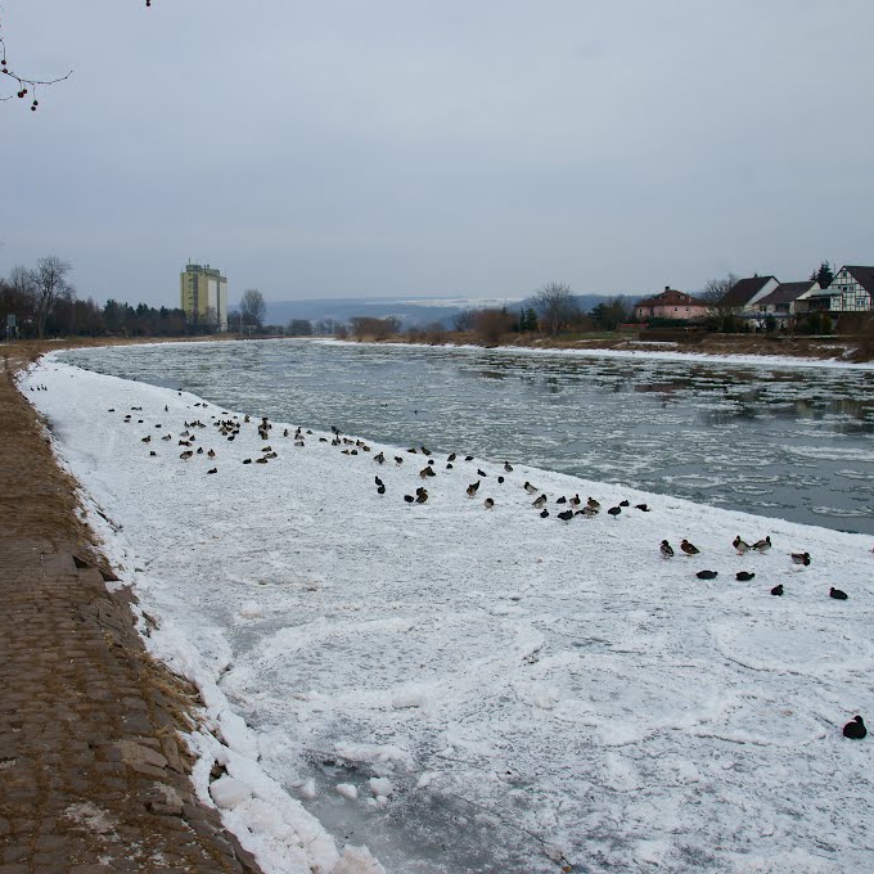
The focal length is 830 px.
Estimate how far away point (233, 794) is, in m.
4.758
